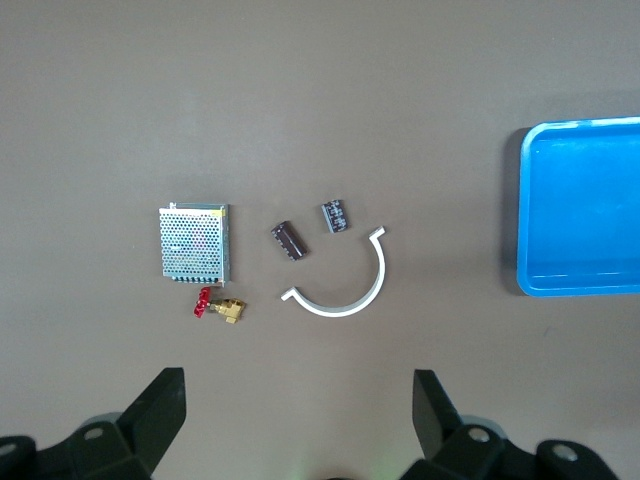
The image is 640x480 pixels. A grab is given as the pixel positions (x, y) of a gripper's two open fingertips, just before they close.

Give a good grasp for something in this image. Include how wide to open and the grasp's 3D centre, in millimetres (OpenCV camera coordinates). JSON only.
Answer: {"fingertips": [[320, 220], [349, 210]], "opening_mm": 48, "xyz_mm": [19, -46, 619]}

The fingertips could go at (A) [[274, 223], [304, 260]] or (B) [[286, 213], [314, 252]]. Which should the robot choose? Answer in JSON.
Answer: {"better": "A", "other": "misses"}

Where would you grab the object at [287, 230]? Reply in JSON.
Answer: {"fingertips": [[279, 248], [302, 232]]}

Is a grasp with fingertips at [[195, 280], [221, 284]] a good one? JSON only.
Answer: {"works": false, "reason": "misses"}

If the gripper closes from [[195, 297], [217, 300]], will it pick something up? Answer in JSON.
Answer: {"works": true}

